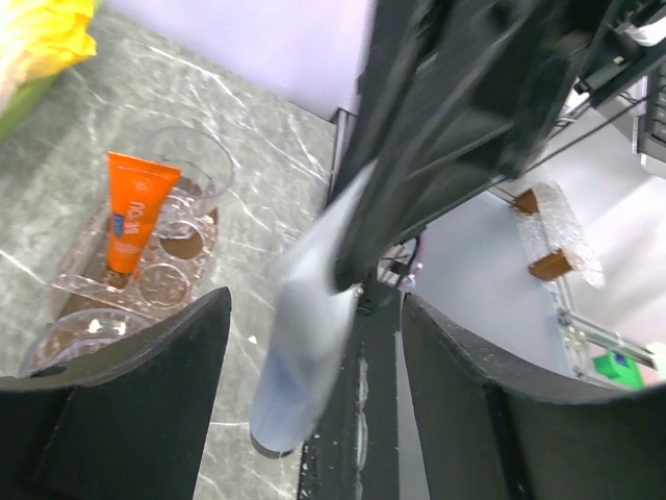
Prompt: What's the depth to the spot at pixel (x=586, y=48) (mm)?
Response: around 120mm

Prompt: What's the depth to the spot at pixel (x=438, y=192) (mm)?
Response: around 141mm

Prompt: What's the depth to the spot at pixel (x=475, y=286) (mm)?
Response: around 689mm

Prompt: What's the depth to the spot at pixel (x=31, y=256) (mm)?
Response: around 374mm

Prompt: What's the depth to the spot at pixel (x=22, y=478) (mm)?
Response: around 55mm

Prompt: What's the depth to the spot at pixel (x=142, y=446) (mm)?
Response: around 81mm

